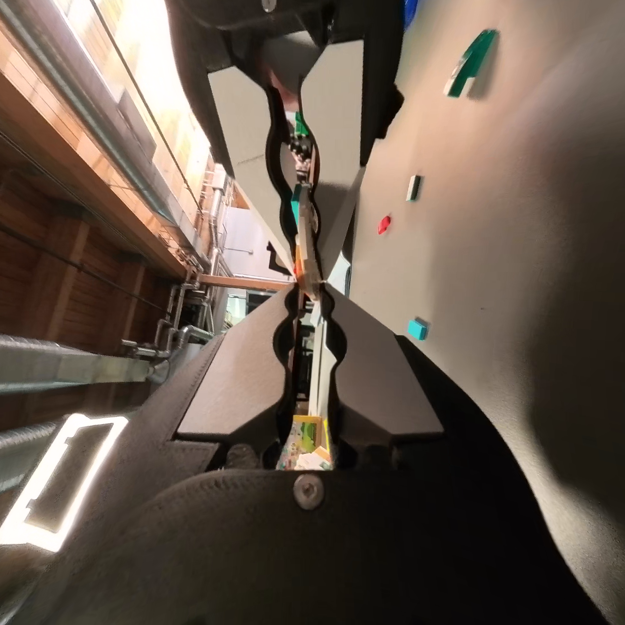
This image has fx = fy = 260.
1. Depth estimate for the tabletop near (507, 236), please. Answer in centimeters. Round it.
10 cm, roughly.
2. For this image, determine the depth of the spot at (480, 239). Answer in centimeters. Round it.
Close to 11 cm.
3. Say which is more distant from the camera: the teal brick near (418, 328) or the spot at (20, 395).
It's the spot at (20, 395).
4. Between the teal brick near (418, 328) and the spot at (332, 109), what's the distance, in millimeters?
115 mm or so.
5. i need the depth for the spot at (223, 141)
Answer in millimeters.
I'd estimate 122 mm.
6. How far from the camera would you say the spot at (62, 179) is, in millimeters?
It's about 2498 mm away.
